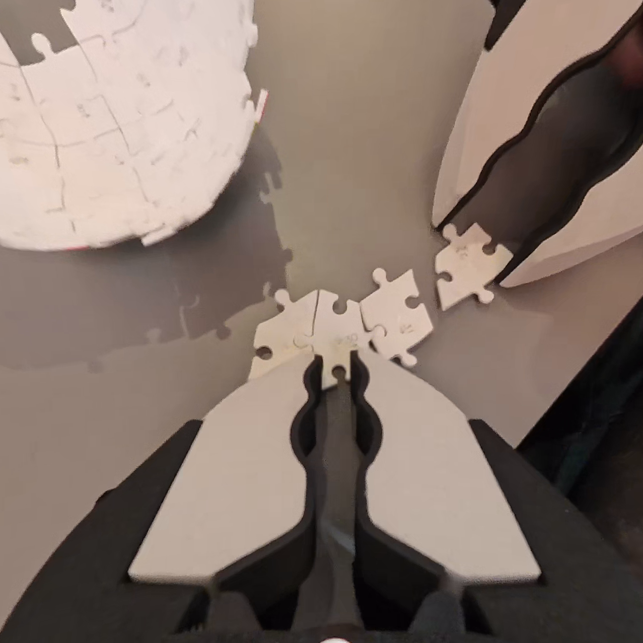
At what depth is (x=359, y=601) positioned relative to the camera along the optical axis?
129 millimetres

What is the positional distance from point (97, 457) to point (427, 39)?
22.3 centimetres

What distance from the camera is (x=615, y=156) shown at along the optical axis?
13.7 cm

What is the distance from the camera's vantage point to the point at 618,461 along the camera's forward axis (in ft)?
0.682

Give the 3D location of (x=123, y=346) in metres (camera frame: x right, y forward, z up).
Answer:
(-0.074, 0.156, -0.011)

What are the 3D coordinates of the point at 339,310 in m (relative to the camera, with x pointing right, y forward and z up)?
(0.007, 0.162, 0.003)

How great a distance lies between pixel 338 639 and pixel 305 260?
0.454 feet

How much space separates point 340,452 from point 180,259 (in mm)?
98

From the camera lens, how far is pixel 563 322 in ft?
0.535

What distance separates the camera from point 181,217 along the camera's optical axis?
12.9 centimetres

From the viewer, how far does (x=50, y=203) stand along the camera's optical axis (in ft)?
0.480

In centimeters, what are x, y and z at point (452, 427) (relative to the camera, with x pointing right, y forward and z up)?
(3.0, 8.8, -2.5)

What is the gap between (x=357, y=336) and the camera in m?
0.157

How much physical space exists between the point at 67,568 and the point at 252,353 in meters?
0.100

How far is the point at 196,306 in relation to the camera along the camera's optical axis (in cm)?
16.1

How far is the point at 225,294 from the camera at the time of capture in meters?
0.163

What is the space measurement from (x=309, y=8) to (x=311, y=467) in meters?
0.199
